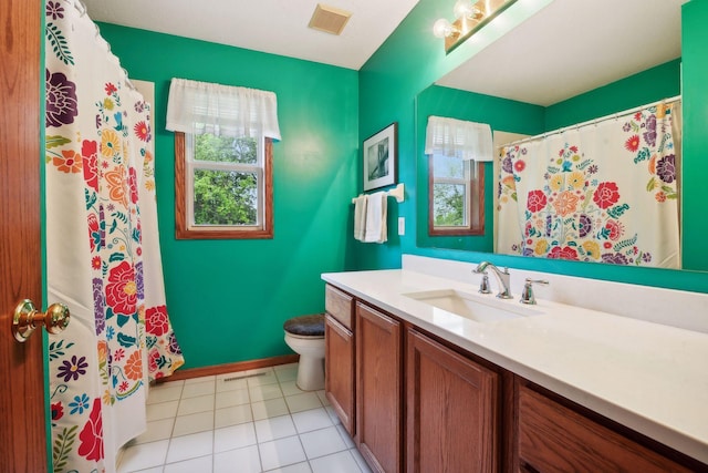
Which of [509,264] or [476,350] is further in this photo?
[509,264]

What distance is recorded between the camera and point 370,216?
7.45ft

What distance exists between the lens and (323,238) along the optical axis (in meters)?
2.63

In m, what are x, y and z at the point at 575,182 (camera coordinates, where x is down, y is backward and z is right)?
(-0.18, -1.09, 0.75)

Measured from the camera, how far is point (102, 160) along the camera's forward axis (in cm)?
135

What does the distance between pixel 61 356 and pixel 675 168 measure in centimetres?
186

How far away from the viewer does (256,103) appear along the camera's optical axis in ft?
7.78

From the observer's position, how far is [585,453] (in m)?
0.55

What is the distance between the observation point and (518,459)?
2.23 feet

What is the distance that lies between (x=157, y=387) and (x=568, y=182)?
262cm

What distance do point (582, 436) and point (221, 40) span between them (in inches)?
109

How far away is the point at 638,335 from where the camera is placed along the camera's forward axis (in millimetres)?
811

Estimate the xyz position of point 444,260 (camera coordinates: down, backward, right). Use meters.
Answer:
(0.13, -1.71, 0.47)

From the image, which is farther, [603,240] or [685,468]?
[603,240]

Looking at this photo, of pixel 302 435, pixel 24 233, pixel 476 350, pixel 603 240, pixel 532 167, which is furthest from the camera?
pixel 302 435

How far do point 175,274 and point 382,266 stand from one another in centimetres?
145

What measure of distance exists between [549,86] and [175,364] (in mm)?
2521

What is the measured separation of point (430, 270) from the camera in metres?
1.79

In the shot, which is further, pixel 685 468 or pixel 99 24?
pixel 99 24

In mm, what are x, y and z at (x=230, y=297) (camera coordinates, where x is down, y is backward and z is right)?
(449, -2396, -910)

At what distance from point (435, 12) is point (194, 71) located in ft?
5.40

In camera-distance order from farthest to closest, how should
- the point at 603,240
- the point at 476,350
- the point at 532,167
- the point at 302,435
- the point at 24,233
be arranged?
the point at 302,435 → the point at 532,167 → the point at 603,240 → the point at 476,350 → the point at 24,233

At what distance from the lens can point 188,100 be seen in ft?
7.25
